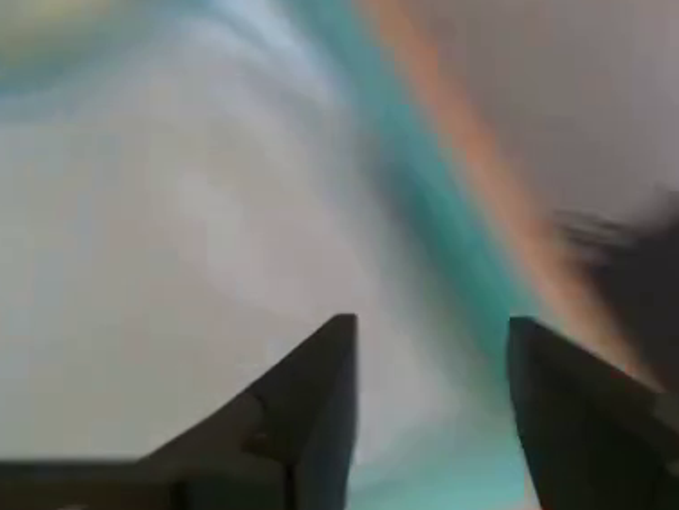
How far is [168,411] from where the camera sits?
221 millimetres

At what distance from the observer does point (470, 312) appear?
21.9 cm

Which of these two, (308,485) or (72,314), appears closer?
(308,485)

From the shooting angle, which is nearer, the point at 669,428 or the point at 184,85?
the point at 669,428

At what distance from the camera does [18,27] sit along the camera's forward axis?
26.5 centimetres

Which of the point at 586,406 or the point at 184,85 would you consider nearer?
the point at 586,406

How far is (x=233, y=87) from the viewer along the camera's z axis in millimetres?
250

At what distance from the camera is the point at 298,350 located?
94 mm

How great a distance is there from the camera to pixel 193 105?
0.250m

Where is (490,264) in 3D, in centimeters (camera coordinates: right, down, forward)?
(5.6, 0.3, 21.4)

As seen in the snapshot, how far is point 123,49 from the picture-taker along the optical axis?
0.259m

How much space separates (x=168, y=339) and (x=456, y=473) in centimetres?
11.8

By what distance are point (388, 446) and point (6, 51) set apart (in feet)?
0.762

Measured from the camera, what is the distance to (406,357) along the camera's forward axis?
0.218 metres

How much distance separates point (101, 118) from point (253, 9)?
0.261ft

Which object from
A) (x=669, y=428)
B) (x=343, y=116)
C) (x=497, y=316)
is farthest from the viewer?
(x=343, y=116)

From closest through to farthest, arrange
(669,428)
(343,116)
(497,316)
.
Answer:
(669,428) → (497,316) → (343,116)

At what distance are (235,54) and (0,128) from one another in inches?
4.04

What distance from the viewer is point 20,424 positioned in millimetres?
224

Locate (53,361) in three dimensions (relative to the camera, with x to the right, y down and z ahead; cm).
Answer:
(-10.8, 4.0, 22.9)

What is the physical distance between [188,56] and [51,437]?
161 mm

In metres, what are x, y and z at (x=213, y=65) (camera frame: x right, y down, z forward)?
(-0.053, -0.081, 0.253)

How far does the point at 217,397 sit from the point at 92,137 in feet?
0.395
